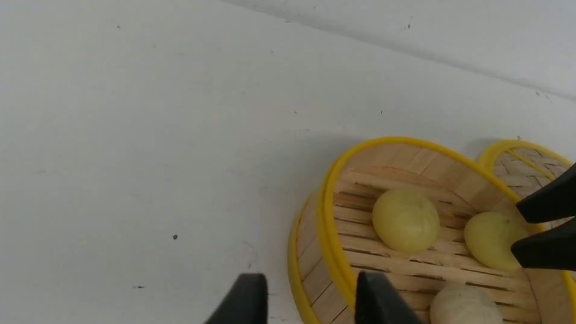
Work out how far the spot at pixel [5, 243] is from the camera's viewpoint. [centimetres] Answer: approx. 32.7 centimetres
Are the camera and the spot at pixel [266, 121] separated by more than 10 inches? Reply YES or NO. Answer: YES
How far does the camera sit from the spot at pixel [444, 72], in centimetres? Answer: approx. 69.8 centimetres
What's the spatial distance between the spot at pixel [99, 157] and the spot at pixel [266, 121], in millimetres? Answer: approx. 158 millimetres
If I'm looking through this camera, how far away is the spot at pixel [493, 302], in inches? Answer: approx. 15.2 inches
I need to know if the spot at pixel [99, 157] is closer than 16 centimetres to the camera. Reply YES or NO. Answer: NO
